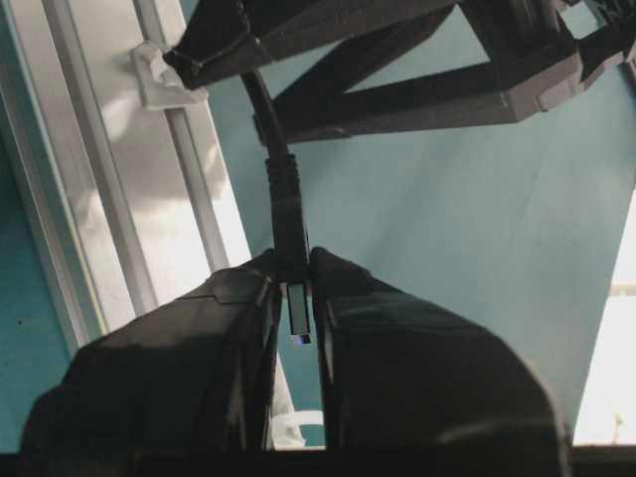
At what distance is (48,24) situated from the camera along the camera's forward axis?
0.179m

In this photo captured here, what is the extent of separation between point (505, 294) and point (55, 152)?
0.288 metres

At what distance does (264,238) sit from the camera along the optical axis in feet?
0.855

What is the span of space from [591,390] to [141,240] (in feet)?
1.250

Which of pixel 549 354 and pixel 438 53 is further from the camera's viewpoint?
pixel 549 354

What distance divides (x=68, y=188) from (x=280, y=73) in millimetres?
129

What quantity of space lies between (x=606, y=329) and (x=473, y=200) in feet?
0.640

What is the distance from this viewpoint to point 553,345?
418mm

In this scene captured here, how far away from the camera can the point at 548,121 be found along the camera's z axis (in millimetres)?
449

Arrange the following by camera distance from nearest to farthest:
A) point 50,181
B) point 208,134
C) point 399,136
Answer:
point 50,181, point 208,134, point 399,136

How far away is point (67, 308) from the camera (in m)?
0.189

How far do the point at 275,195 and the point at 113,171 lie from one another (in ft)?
0.189

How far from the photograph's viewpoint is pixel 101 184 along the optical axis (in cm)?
18.5

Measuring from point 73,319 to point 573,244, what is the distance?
37.6cm

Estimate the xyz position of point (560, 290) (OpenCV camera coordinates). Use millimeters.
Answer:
(175, 38, 435)

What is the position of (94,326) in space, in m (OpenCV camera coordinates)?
(-0.062, 0.027, 0.184)

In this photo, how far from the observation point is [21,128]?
7.15 inches

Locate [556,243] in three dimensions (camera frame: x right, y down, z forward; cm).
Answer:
(17.4, 0.6, 43.9)

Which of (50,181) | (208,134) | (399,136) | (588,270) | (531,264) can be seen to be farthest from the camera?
(588,270)

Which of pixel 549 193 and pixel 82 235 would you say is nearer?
pixel 82 235

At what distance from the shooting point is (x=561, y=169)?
17.98 inches

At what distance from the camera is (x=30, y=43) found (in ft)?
0.573
